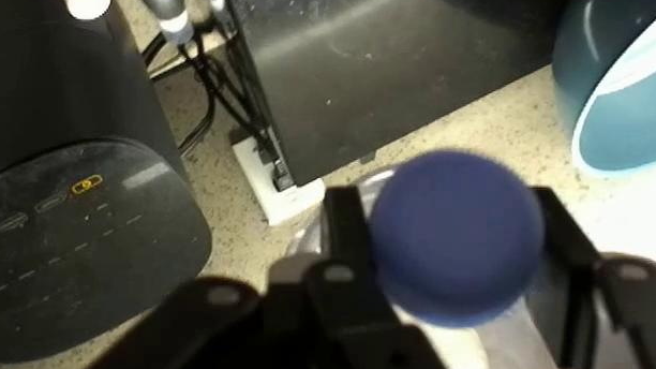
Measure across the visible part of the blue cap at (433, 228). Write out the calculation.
Real span: about 3.1 cm
Edges: (376, 200), (532, 278)
Apparent span = sqrt((532 - 376)^2 + (278 - 200)^2) = 174 px
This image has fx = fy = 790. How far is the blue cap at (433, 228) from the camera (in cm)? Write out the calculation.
Depth = focal length * real span / apparent span = 790 * 3.1 / 174 = 14.1 cm
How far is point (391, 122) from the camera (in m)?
0.757
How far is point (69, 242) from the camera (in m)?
0.654
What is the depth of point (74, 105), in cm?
60.6
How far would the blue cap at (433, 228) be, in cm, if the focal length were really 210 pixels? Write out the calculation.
Depth = focal length * real span / apparent span = 210 * 3.1 / 174 = 3.7 cm
